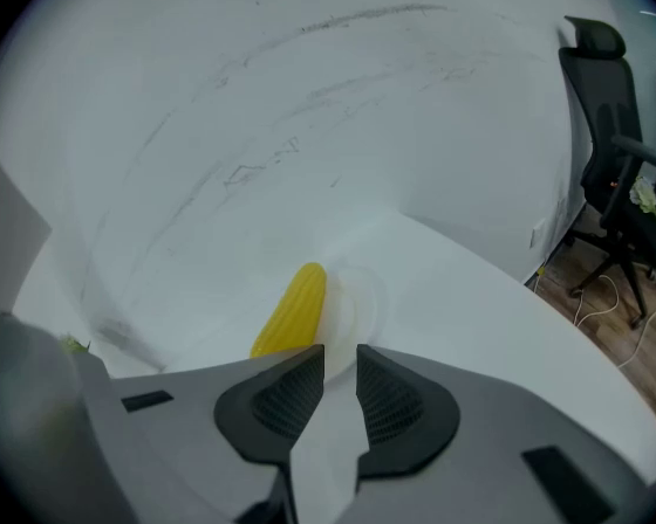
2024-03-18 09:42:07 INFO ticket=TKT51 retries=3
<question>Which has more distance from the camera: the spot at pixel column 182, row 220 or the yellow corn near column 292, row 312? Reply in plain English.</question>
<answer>The spot at pixel column 182, row 220 lies farther out.</answer>
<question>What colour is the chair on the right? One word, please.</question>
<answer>Black</answer>
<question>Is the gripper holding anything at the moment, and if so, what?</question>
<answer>The gripper isn't holding anything; its jaws are open and empty.</answer>
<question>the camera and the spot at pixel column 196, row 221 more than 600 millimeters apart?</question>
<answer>no</answer>
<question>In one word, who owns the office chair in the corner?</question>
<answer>Unknown</answer>
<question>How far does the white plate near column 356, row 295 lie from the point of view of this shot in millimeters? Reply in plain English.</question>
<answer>The camera is 224 millimeters from the white plate near column 356, row 295.</answer>
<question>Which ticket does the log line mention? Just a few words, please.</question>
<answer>Ticket TKT51</answer>
